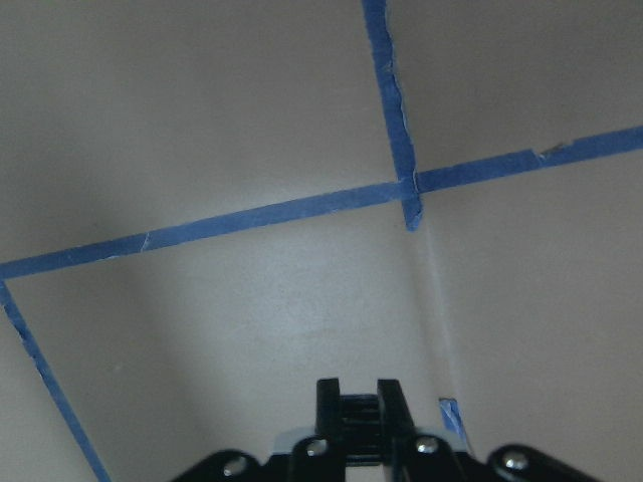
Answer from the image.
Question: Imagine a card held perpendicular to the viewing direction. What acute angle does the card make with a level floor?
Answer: 23°.

